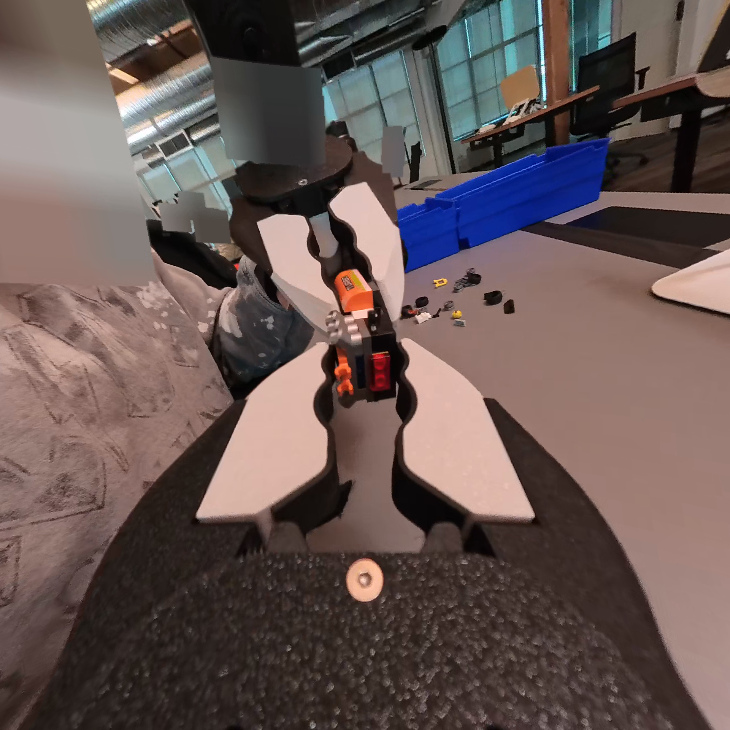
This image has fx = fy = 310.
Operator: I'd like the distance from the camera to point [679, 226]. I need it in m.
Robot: Approximately 0.418 m.
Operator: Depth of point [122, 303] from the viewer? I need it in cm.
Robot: Approximately 27.9 cm.
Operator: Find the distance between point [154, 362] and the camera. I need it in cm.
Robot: Approximately 27.9 cm.
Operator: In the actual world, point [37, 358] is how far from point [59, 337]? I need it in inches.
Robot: Approximately 0.9 in.
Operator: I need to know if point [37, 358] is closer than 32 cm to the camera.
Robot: Yes.
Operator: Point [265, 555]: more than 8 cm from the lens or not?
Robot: No.
